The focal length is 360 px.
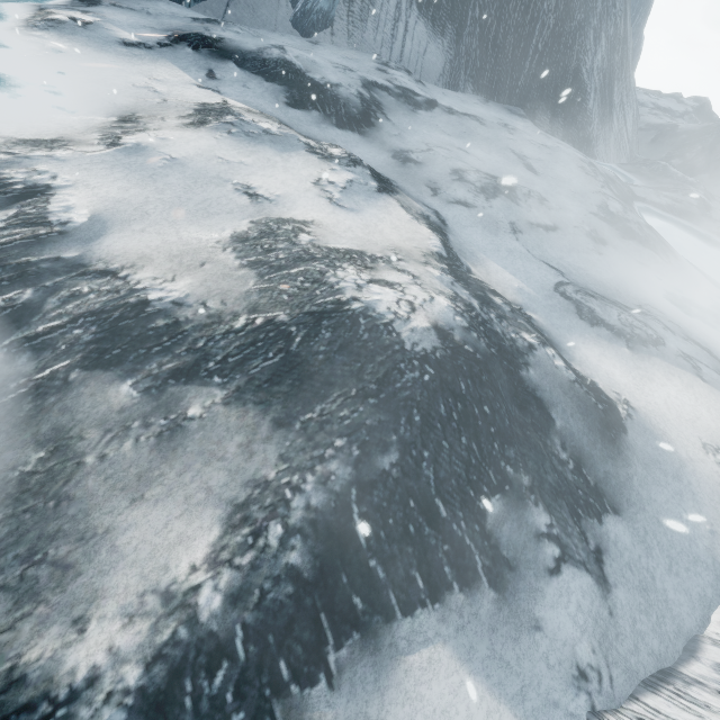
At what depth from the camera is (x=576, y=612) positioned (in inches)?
83.0

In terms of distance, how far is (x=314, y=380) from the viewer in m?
2.26

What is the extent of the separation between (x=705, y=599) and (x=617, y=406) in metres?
1.63

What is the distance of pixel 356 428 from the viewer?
2137 mm

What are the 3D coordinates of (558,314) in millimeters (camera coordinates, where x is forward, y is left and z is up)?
(4719, -2603, 597)

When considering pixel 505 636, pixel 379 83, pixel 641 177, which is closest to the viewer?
pixel 505 636

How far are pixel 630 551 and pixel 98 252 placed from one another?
14.9 ft

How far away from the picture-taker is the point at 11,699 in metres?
1.38

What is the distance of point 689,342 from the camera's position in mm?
5297

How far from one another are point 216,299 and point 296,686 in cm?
229

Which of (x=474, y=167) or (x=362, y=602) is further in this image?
(x=474, y=167)

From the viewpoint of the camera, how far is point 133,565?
5.47 feet

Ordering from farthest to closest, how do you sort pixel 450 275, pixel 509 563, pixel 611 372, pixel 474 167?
pixel 474 167, pixel 611 372, pixel 450 275, pixel 509 563

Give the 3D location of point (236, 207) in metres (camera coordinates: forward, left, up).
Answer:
(3.73, 1.28, 1.58)

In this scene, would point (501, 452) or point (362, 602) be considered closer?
point (362, 602)

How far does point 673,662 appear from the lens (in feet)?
7.05

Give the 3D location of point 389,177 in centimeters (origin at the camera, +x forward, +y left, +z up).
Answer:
(609, -50, 309)

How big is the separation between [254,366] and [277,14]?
1504 centimetres

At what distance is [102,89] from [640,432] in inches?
336

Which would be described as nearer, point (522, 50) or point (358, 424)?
point (358, 424)

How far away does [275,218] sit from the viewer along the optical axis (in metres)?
3.64

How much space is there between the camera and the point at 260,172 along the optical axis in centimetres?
435

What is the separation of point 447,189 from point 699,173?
23.6 m
